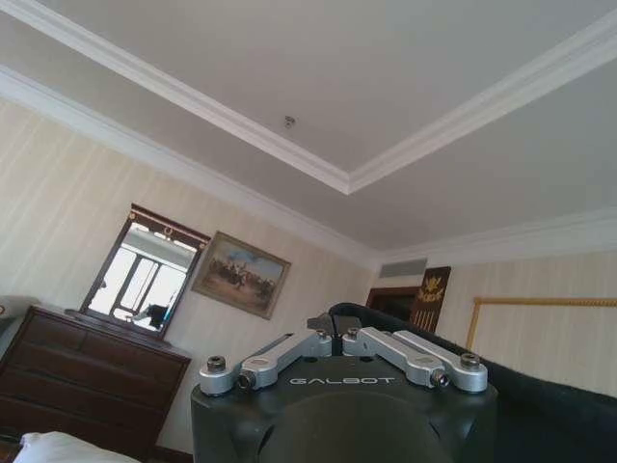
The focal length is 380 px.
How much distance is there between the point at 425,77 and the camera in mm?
1872

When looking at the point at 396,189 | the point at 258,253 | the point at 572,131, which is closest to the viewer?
the point at 572,131

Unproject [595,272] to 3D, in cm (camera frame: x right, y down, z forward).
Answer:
(158.7, 19.7, 209.7)

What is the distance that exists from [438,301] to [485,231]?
671 mm

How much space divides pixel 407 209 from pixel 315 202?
884 mm

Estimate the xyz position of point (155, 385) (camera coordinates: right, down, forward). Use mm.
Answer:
(-1166, 1121, 2856)

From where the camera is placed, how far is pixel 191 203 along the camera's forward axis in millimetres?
3620

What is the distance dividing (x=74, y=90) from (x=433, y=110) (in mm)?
2812

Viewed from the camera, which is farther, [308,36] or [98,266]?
[98,266]

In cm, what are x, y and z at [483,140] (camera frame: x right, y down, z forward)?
(90.5, -50.5, 197.4)

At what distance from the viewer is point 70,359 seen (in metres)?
2.669

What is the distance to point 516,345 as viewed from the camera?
2336 mm

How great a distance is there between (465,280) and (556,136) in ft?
4.738

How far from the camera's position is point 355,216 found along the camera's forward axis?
3.536 m

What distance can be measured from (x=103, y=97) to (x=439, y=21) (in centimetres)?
262.7

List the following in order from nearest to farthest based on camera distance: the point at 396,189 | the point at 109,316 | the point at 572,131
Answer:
the point at 572,131 < the point at 396,189 < the point at 109,316

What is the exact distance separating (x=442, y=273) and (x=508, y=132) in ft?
5.216

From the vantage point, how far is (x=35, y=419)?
100.24 inches

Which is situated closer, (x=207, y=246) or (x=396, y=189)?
(x=396, y=189)

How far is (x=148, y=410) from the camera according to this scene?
2.814 metres

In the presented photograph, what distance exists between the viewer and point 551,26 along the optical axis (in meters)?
1.435

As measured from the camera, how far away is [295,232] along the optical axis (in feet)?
13.069

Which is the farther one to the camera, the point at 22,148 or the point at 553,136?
the point at 22,148
